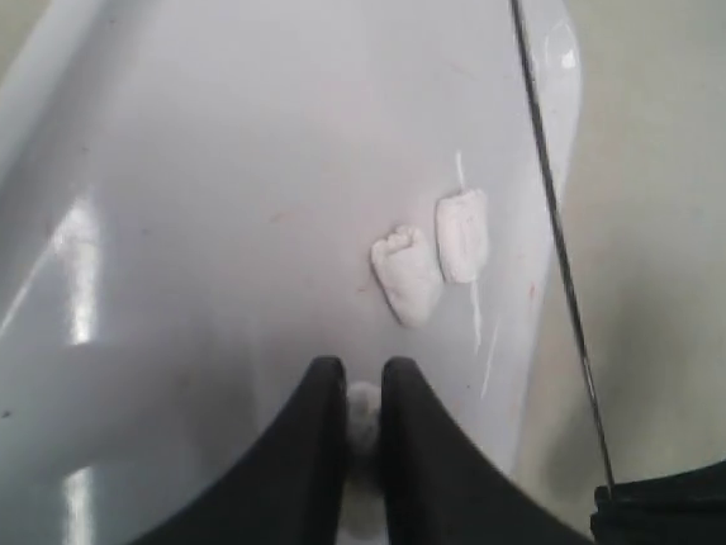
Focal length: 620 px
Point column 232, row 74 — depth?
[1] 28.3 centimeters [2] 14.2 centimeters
[2] 14.2 centimeters
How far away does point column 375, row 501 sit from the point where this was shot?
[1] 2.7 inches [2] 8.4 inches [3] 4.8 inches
[3] 4.8 inches
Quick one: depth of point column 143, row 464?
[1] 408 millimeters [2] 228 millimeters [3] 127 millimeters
[3] 127 millimeters
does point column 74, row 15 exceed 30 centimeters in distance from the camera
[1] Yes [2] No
[2] No
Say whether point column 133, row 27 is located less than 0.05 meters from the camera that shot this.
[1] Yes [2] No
[2] No
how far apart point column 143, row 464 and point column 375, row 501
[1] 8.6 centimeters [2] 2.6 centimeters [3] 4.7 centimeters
[3] 4.7 centimeters
